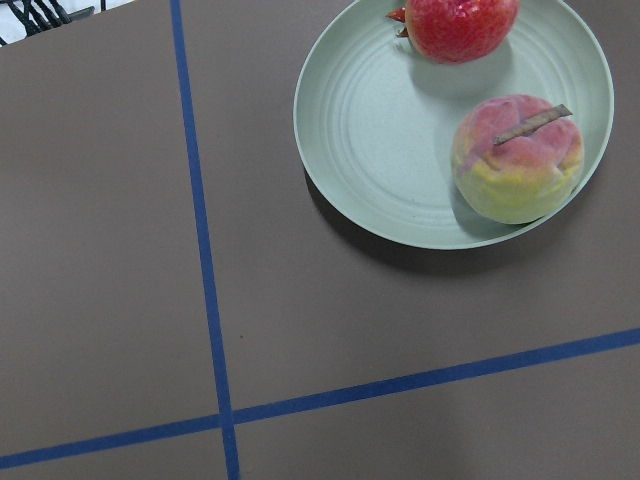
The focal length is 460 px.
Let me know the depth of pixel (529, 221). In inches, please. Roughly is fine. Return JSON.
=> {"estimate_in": 12}
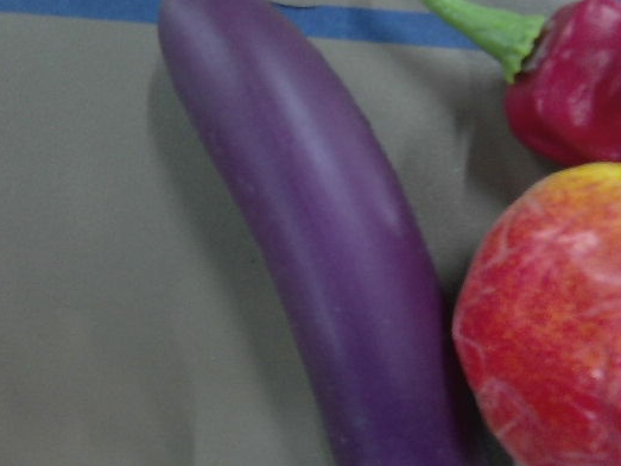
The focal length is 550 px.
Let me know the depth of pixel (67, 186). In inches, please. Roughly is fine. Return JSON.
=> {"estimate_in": 7}
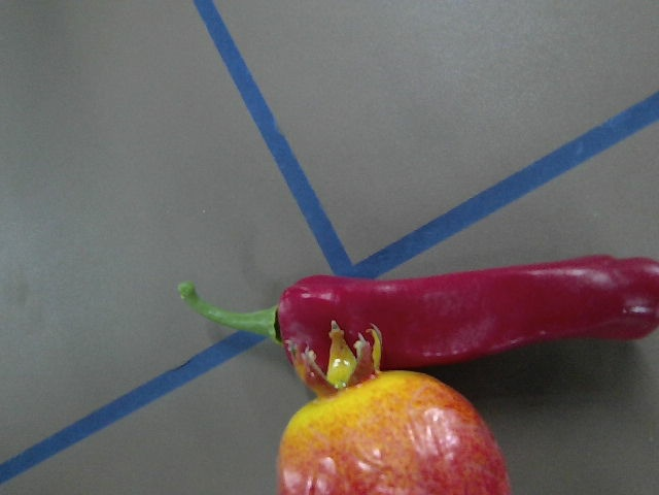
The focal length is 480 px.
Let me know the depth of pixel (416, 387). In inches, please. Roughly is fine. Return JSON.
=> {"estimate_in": 6}
